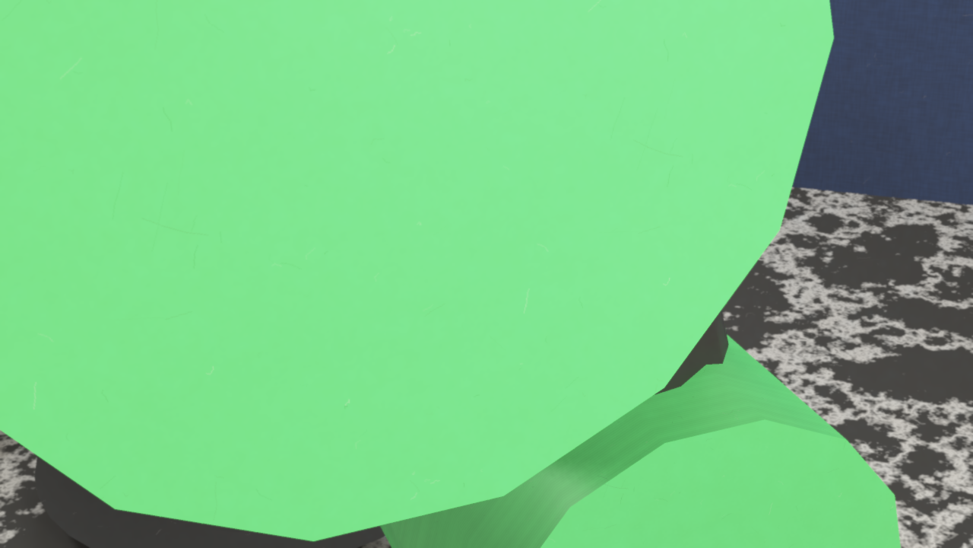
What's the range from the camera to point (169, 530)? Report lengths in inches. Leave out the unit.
24.1
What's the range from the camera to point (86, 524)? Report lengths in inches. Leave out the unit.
24.0
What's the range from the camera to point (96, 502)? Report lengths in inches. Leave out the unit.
24.7
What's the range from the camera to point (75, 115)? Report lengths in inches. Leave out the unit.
5.2
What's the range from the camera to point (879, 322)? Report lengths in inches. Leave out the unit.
30.6
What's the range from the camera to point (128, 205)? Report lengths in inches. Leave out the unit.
5.4
